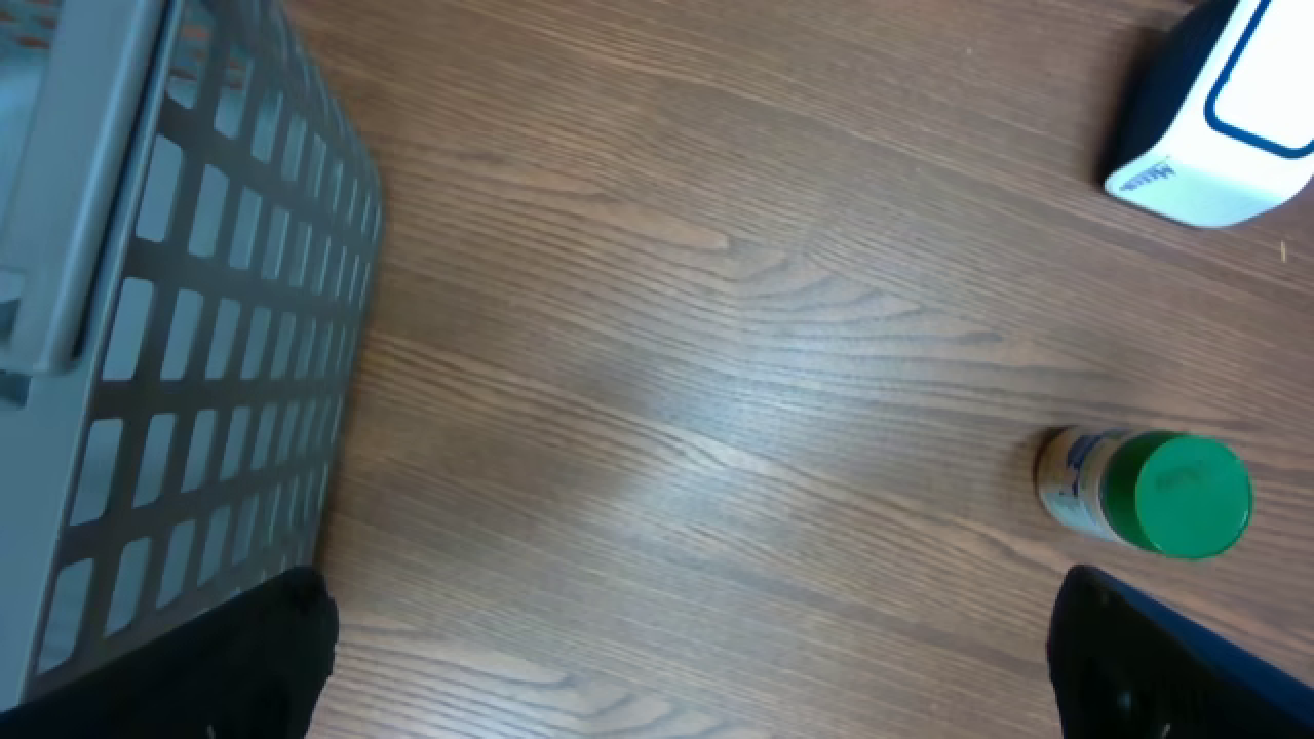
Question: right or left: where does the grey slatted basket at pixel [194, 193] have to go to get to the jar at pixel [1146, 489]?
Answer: right

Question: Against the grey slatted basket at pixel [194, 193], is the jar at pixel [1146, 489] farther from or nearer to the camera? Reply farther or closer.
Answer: farther

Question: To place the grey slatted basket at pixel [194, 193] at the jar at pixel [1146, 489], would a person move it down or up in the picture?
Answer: down

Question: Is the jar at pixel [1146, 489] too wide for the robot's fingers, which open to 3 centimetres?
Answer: yes

